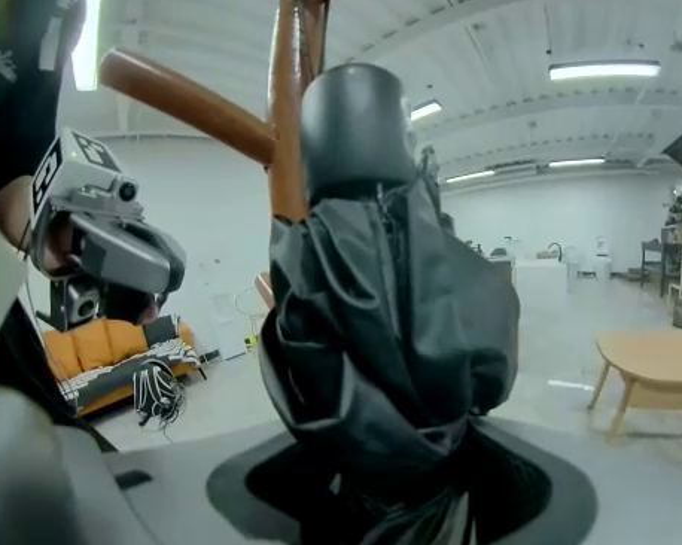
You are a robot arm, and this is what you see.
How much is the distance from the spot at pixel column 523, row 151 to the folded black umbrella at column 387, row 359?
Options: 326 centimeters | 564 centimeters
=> 564 centimeters
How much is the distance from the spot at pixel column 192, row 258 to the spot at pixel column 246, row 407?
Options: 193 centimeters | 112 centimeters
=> 193 centimeters
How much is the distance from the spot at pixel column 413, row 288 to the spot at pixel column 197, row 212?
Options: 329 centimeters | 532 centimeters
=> 329 centimeters
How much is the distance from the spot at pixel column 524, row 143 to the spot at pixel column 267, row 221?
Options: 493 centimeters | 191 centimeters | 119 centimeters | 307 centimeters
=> 493 centimeters
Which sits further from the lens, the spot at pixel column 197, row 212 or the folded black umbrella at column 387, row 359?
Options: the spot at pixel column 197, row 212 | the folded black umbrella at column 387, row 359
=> the spot at pixel column 197, row 212
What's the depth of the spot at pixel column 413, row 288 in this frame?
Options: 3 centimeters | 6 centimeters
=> 6 centimeters
